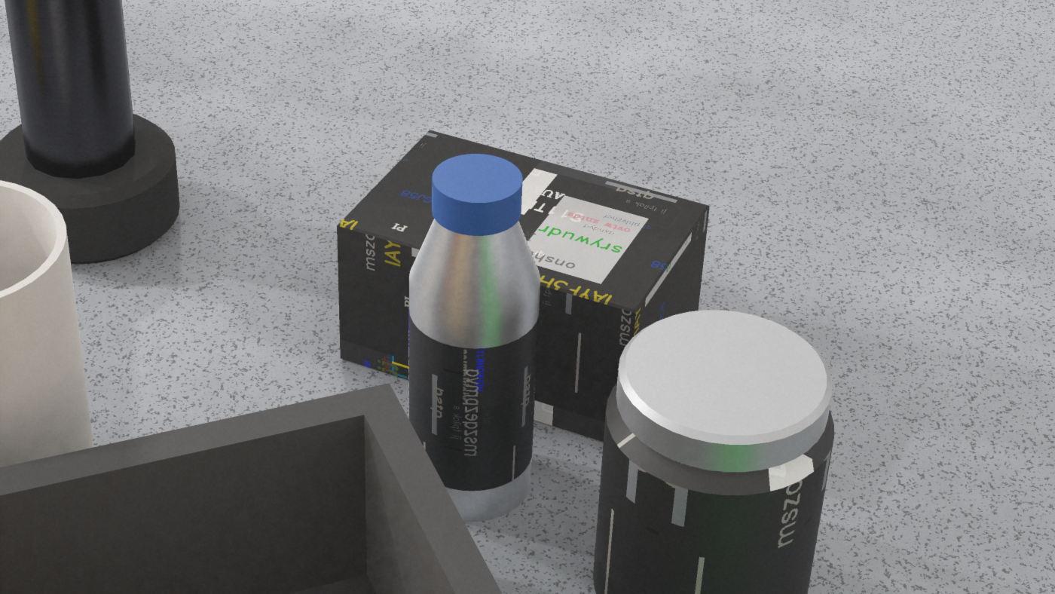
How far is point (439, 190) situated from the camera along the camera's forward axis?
63.3 centimetres

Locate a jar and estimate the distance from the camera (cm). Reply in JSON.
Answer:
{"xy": [714, 459], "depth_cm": 59.4}

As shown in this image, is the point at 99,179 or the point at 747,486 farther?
the point at 99,179

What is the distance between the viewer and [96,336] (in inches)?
30.71

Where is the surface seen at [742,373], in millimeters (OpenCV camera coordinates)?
(68, 24, 615)

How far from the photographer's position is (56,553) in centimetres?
61.4

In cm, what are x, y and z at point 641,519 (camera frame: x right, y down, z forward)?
(3.6, 7.1, 61.7)

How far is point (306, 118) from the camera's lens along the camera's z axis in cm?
92.2

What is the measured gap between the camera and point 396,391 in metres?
0.759

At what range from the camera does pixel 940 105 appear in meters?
0.954

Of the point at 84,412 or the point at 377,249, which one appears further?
the point at 377,249

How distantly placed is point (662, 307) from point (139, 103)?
32.4 centimetres

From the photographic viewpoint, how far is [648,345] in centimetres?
62.5

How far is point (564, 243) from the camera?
2.394ft

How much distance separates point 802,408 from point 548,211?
177 mm

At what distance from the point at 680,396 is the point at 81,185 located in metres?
0.318

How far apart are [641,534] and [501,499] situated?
9.0 cm

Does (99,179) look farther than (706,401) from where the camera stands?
Yes
